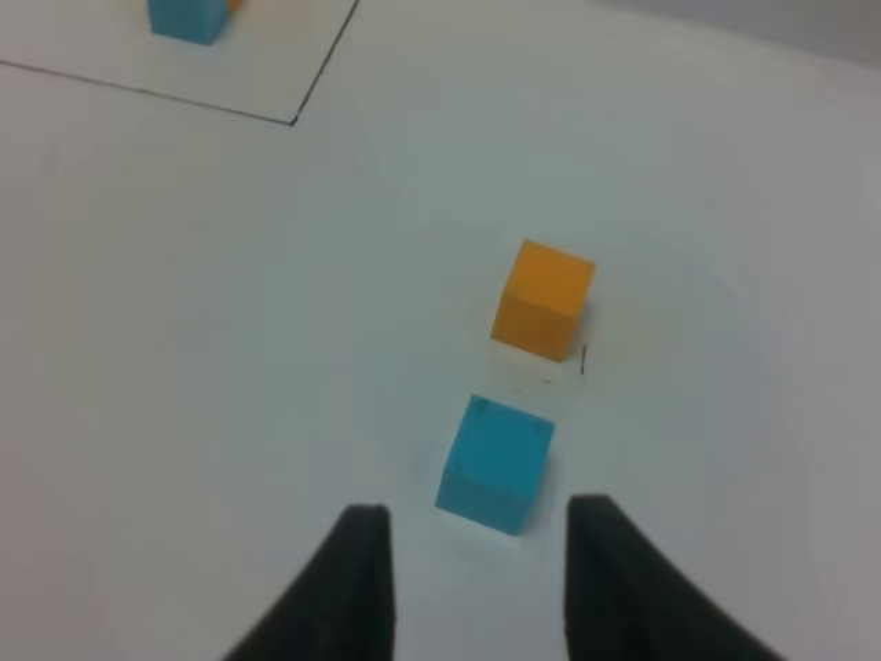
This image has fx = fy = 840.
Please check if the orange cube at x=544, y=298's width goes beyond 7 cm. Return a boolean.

False

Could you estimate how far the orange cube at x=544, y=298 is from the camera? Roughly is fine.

~42 cm

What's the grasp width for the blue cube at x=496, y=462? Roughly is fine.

~4 cm

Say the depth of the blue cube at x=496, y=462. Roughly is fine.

~36 cm

